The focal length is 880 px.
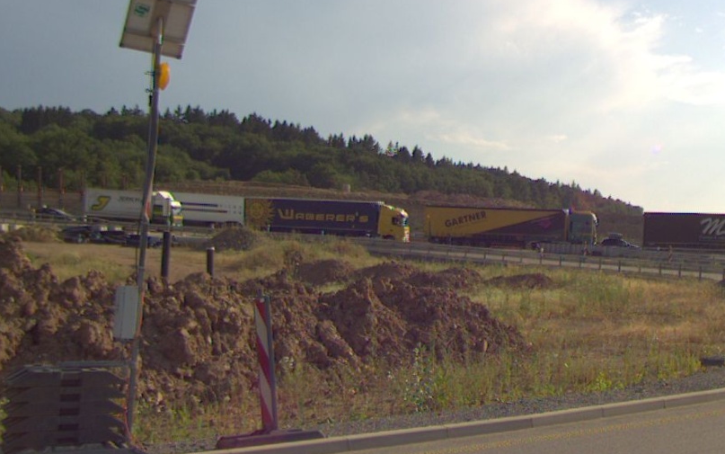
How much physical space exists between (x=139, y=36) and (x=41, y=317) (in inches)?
214

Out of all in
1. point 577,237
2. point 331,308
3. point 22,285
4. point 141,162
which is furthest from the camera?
point 577,237

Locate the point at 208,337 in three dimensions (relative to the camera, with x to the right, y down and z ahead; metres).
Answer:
(-2.07, 1.47, 12.44)

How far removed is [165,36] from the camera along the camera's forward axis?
7.84 meters

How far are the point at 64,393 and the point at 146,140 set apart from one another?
2.02m

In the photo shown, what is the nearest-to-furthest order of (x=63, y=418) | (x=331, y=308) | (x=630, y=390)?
(x=63, y=418), (x=630, y=390), (x=331, y=308)

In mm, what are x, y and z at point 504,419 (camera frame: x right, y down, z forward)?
(1365, 1769, 8303)

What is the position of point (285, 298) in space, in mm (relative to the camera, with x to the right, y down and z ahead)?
(-1244, 1149, 15030)

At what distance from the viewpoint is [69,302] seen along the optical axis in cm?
1234

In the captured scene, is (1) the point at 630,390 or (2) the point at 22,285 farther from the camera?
(2) the point at 22,285

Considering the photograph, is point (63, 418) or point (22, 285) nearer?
point (63, 418)

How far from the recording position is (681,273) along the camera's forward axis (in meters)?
47.5

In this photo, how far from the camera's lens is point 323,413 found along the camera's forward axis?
29.9ft

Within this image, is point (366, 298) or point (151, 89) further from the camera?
point (366, 298)

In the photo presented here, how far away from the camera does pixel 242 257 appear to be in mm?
55633

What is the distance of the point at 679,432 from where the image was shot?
7.62 m

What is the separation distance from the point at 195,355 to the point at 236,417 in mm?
2095

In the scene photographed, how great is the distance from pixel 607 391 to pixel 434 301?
23.6 feet

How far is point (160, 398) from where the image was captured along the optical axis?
10.9 meters

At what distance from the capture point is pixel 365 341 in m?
15.4

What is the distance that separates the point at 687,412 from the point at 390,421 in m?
3.17

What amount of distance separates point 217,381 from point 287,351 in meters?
1.93

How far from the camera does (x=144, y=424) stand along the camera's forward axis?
983 centimetres
